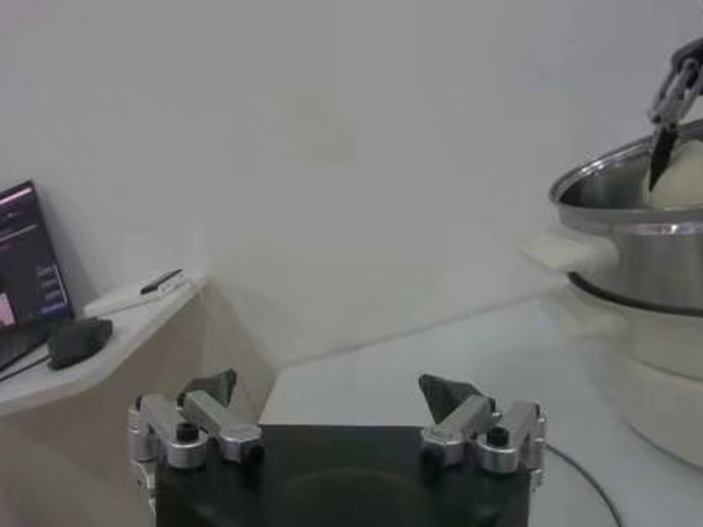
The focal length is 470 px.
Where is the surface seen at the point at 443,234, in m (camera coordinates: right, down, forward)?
(0.139, -0.045, 0.743)

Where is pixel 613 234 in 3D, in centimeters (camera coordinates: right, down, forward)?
(18.5, -2.1, 34.9)

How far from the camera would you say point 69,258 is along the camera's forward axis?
31.84 inches

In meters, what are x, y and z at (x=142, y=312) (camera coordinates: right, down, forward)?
(-0.308, 0.073, 0.668)

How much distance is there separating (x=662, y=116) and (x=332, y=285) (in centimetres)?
49.6

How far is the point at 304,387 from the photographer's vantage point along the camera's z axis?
0.740m

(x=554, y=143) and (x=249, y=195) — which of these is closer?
(x=554, y=143)

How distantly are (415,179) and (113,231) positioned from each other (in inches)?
20.47

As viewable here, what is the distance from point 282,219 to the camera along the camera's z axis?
75.9 centimetres

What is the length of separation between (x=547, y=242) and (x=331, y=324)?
46.4 cm

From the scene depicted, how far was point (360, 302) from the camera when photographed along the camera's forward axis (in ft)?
2.575

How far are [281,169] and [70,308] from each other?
0.448 metres

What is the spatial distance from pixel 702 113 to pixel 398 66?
40.9 cm

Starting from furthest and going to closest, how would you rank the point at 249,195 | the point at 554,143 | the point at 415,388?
the point at 249,195, the point at 554,143, the point at 415,388

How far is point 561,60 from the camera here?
66.3 cm

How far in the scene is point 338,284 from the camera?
0.780 m

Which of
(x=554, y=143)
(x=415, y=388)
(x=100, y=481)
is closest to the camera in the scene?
(x=415, y=388)

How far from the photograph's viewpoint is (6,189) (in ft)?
2.570

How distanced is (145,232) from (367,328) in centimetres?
41.4

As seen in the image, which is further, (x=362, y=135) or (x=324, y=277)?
(x=324, y=277)

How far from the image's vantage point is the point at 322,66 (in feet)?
2.269

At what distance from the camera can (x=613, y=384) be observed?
0.433 meters

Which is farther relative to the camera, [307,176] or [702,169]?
[307,176]
